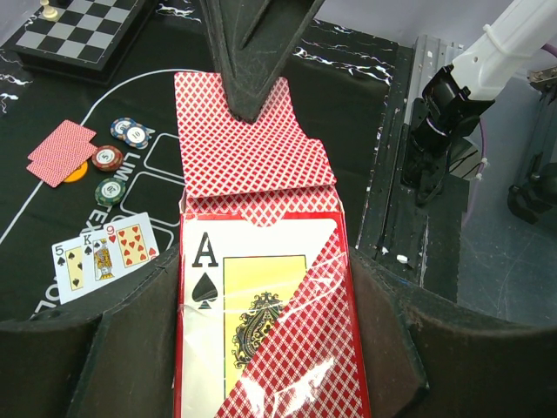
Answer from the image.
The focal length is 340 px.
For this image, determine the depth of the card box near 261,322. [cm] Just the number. 11.5
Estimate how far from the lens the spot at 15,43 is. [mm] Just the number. 565
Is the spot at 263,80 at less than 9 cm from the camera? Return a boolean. False
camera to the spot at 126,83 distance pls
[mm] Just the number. 599
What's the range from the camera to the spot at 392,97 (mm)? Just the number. 650
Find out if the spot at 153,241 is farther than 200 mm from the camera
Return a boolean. True
